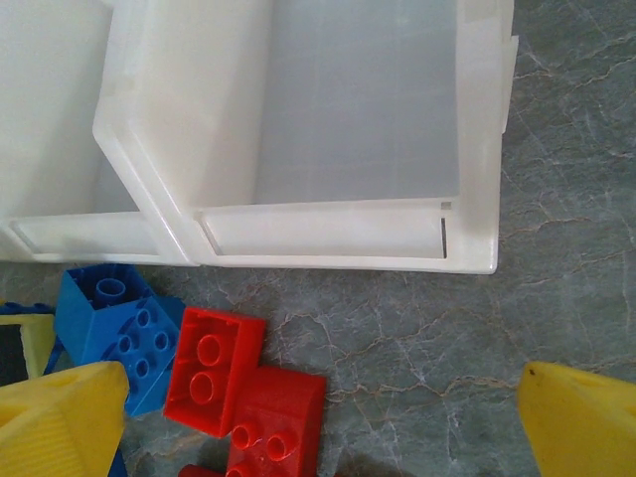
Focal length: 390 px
I'd like to know which is nearer the camera: pixel (527,104) or pixel (341,215).
=> pixel (341,215)
Depth of pixel (464,429) from the viewer? (in cm) Just the number.
=> 14.3
At what distance from the camera does pixel (539,288) appear? (in cm) Just the number.
=> 14.2
Let me know the depth of pixel (247,362). (in cm) Just the number.
=> 16.5
